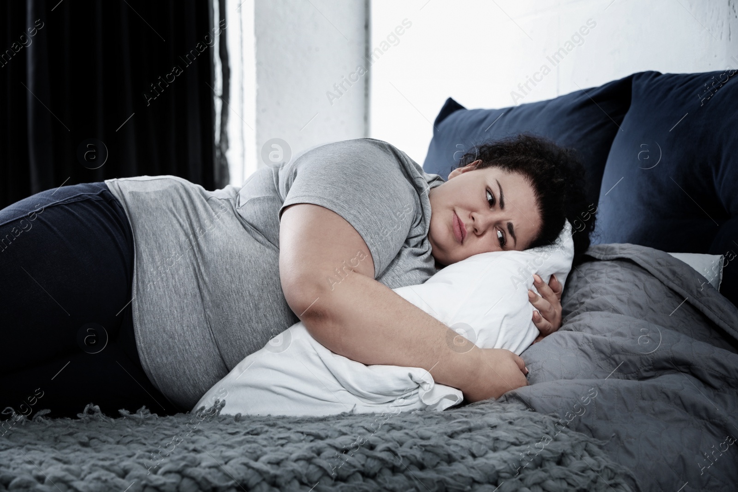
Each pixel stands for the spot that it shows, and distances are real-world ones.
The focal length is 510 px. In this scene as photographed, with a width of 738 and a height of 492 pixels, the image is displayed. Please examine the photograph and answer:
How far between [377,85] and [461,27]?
2.49 feet

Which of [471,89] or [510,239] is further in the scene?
[471,89]

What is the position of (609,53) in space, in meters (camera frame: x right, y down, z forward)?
(0.77, -0.62, 1.65)

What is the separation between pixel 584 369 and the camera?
0.82 meters

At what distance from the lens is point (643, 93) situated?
1.25 metres

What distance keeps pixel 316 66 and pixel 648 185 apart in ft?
7.19

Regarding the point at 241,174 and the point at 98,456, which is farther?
the point at 241,174

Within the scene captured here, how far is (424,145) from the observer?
2.61m

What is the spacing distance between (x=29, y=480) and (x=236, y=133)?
255cm

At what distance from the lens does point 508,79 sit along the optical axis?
6.77ft

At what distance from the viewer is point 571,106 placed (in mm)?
1405

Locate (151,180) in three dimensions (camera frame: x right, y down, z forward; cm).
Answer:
(-43, -13, 102)

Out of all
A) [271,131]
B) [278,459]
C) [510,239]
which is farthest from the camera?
[271,131]

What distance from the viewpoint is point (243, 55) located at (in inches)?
110

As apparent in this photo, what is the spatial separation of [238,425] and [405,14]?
2460 millimetres

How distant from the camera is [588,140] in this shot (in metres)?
1.35

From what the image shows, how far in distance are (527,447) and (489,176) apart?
24.2 inches

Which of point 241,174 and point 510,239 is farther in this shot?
point 241,174

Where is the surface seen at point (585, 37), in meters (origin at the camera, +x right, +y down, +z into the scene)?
(0.72, -0.70, 1.72)

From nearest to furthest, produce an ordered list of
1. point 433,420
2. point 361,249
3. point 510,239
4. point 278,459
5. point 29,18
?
point 278,459
point 433,420
point 361,249
point 510,239
point 29,18

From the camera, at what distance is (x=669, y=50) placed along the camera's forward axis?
4.86 feet

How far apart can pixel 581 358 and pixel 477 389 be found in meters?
0.18

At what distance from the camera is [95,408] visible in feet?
2.50
